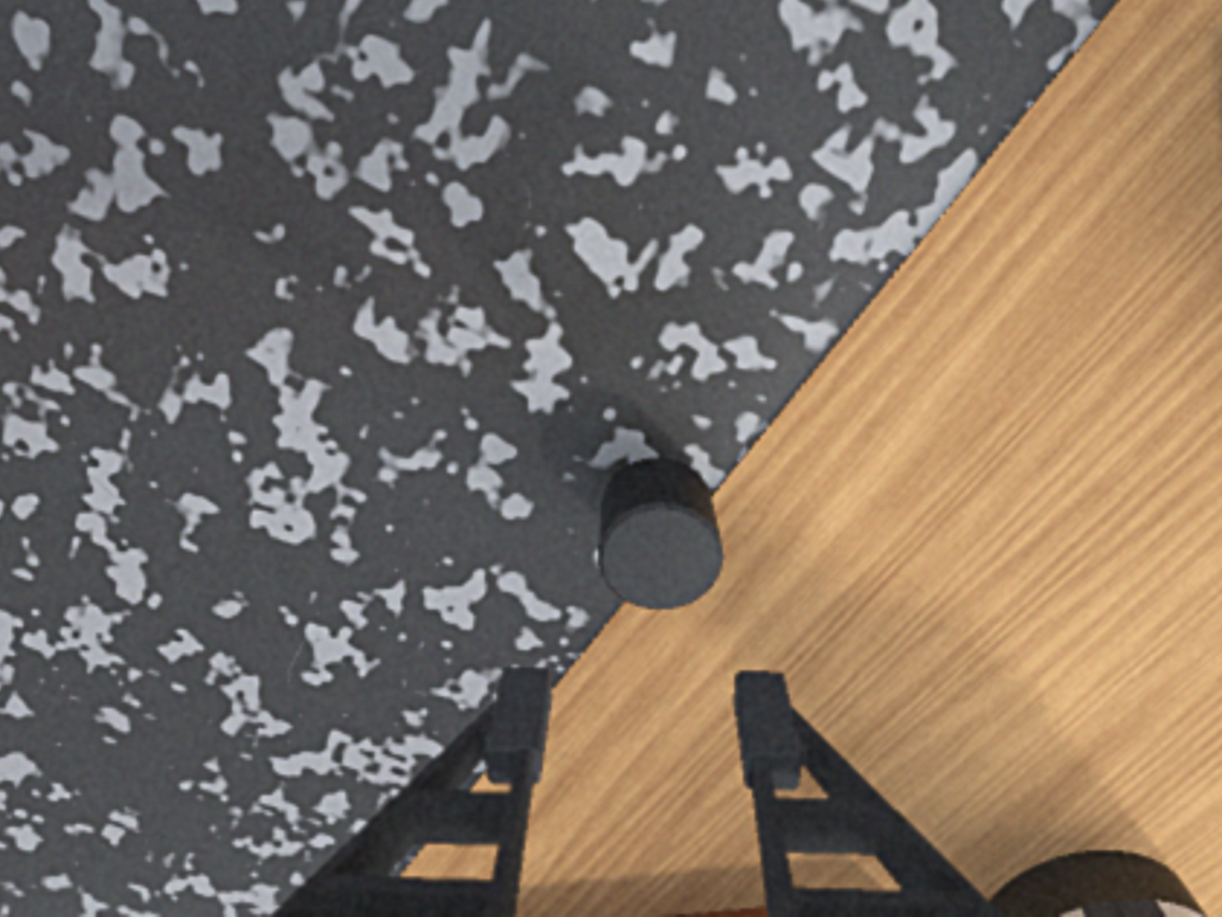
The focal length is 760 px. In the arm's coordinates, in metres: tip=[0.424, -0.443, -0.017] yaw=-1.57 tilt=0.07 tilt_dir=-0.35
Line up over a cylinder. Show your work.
Cylinder: pixel (660, 535)
Going straight down, the gripper lands at: (638, 536)
Error right in the picture: about 0.004 m
Error up in the picture: about 0.000 m
Picture right, in the arm's axes = (cos(yaw), sin(yaw)) = (cos(-1.57), sin(-1.57)) = (0.001, -1.000)
Picture up, in the arm's axes = (-sin(yaw), cos(yaw)) = (1.000, 0.001)
Move = error right * picture right + error up * picture up = 0.004 * (0.001, -1.000) + 0.000 * (1.000, 0.001) = (0.000, -0.004) m
New position = tip + move = (0.424, -0.443) + (0.000, -0.004) = (0.424, -0.447) m
Length of the move = sqrt(0.000^2 + (-0.004)^2) = 0.004 m
Lined up before moving (within 0.02 m)? 0.004 < 0.02, so yes
